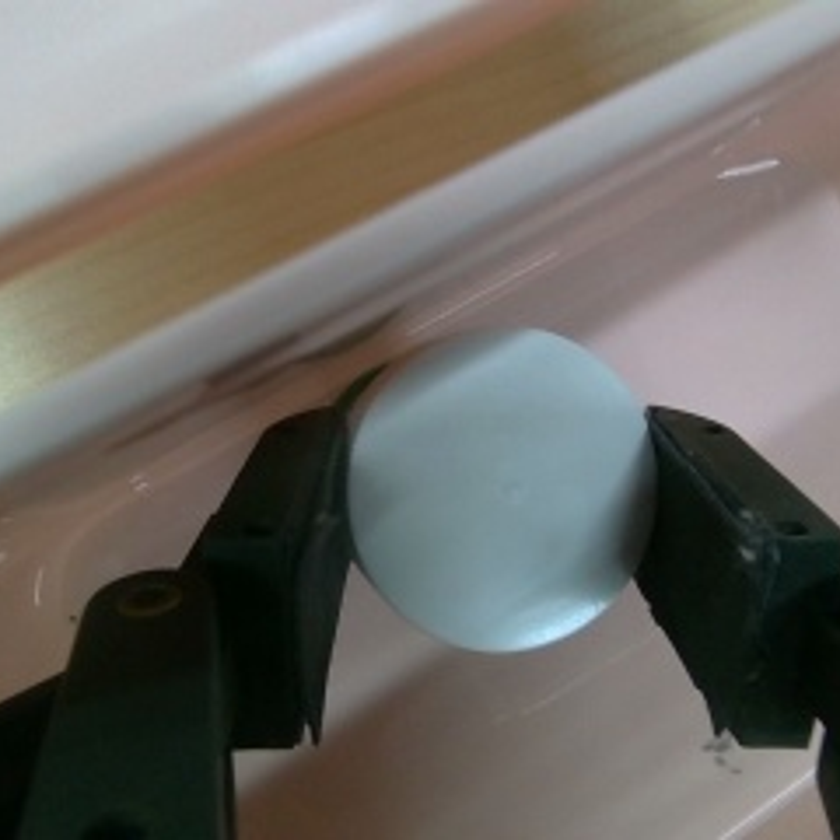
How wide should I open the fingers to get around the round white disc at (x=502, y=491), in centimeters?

Approximately 3.8 cm.

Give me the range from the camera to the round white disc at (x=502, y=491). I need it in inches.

Estimated at 3.7 in.

